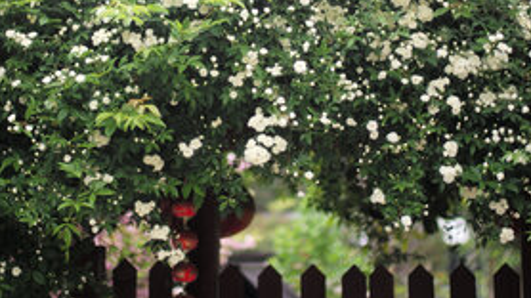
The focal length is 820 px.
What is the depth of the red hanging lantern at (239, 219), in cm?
546.1
